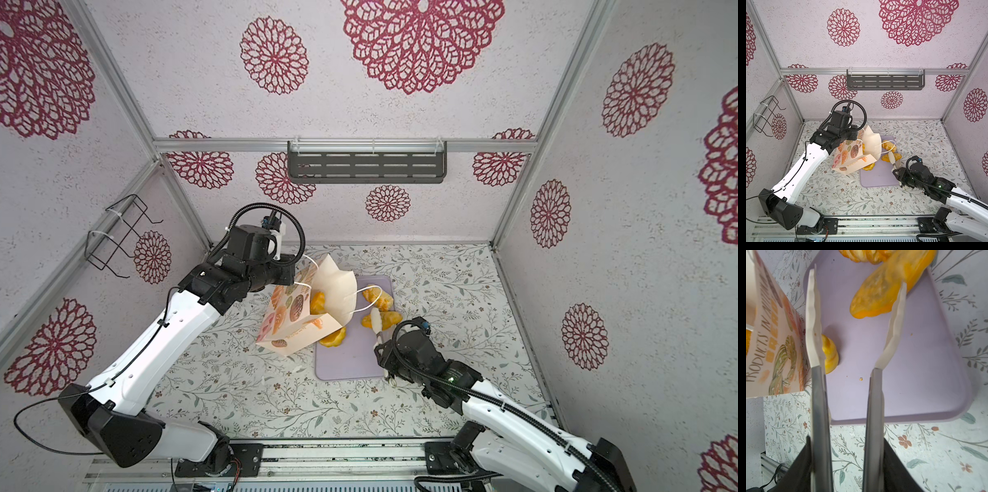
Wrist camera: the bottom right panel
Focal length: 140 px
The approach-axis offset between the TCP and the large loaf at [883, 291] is 6 in.
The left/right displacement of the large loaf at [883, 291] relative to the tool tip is 2 in right.
